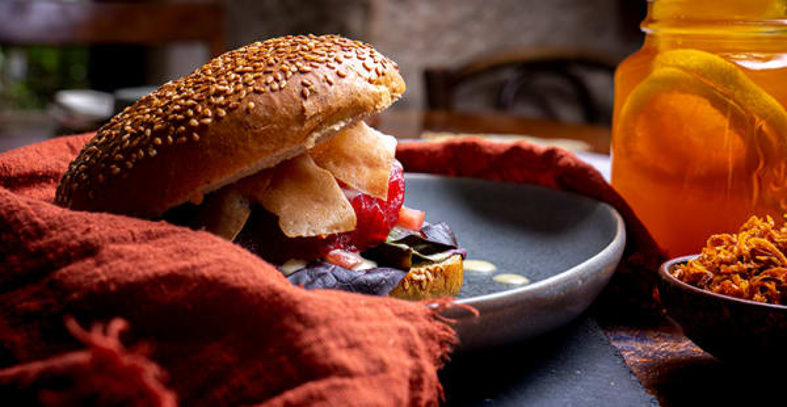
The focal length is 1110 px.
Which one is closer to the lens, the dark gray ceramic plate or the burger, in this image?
burger

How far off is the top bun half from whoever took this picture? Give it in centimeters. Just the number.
31.9

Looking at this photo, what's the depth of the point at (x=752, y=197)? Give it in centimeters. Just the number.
35.7

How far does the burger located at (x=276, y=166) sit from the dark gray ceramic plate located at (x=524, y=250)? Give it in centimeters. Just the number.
11.1

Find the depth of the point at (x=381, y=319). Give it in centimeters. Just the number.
26.6

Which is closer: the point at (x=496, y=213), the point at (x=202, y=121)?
point at (x=202, y=121)

